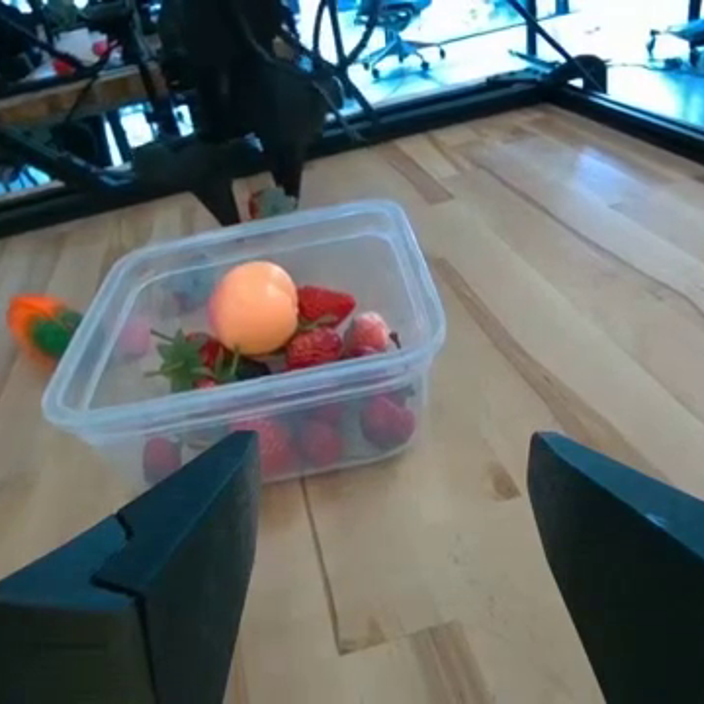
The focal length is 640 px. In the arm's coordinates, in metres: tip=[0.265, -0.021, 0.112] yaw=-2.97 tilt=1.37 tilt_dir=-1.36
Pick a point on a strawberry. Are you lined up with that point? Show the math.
Strawberry: at (325, 306)
Going straight down, the gripper lands: below the image
Gap right in the image ≈ -0.038 m
Gap up in the image ≈ 0.198 m
Image right, in the arm's axes = (cos(yaw), sin(yaw)) = (cos(-2.97), sin(-2.97)) = (-0.985, -0.171)
Image up, in the arm's axes = (-sin(yaw), cos(yaw)) = (0.171, -0.985)
Move = gap right × image right + gap up × image up = -0.038 × (-0.985, -0.171) + 0.198 × (0.171, -0.985) = (0.071, -0.189) m
Goal = tip + move = (0.265, -0.021) + (0.071, -0.189) = (0.336, -0.210) m
Length of the move = √(0.071² + (-0.189)²) = 0.202 m
Lined up (within 0.02 m)? 0.202 ≥ 0.02, so no
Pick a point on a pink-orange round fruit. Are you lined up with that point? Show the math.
Pink-orange round fruit: at (251, 311)
Going straight down, the gripper lands: below the image
Gap right in the image ≈ -0.070 m
Gap up in the image ≈ 0.178 m
Image right, in the arm's axes = (cos(yaw), sin(yaw)) = (cos(-2.97), sin(-2.97)) = (-0.985, -0.171)
Image up, in the arm's axes = (-sin(yaw), cos(yaw)) = (0.171, -0.985)
Move = gap right × image right + gap up × image up = -0.070 × (-0.985, -0.171) + 0.178 × (0.171, -0.985) = (0.099, -0.163) m
Goal = tip + move = (0.265, -0.021) + (0.099, -0.163) = (0.364, -0.184) m
Length of the move = √(0.099² + (-0.163)²) = 0.191 m
Lined up (within 0.02 m)? 0.191 ≥ 0.02, so no
